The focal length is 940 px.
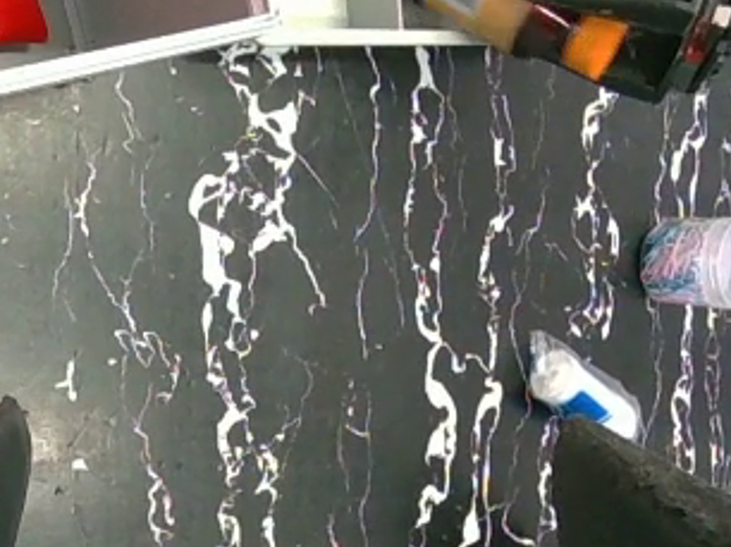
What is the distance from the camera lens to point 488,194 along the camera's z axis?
0.530 m

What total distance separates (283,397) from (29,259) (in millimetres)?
140

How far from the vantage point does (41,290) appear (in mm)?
351

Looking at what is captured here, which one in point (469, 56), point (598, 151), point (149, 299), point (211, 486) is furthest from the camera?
point (598, 151)

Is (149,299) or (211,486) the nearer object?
(149,299)

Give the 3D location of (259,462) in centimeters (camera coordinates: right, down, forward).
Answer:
(-4.9, 8.7, 42.7)

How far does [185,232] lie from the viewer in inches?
15.50

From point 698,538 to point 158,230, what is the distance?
0.317 m

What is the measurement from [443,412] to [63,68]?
33.1cm

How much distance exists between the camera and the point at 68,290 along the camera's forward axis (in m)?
0.358

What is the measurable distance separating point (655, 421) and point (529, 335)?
163 millimetres

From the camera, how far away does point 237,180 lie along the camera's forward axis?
16.21 inches

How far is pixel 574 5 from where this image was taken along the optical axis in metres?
0.406

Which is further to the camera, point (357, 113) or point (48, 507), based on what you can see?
point (357, 113)

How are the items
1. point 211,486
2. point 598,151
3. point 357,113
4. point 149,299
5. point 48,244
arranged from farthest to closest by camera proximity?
point 598,151
point 357,113
point 211,486
point 149,299
point 48,244

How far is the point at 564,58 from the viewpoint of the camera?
45.6 centimetres

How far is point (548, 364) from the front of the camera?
55.0 cm

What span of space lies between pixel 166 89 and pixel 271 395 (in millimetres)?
145

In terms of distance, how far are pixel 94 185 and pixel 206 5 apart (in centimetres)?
10.8

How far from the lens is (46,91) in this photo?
0.349 m

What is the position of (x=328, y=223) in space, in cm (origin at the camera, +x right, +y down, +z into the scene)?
(-1.8, -2.4, 44.9)

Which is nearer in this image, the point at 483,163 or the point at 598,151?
the point at 483,163

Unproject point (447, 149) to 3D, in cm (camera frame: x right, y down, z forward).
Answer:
(4.3, -6.5, 50.5)
